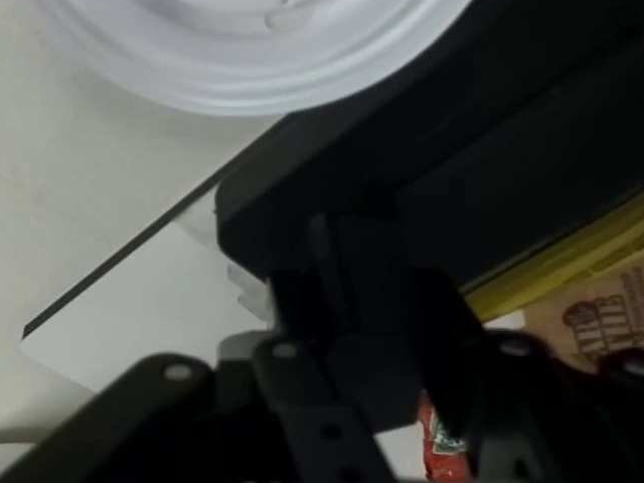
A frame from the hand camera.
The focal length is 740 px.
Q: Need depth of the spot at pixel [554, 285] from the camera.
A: 206mm.
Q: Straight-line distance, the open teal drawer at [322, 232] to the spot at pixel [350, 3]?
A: Not found.
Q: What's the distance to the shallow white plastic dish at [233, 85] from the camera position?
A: 153mm.
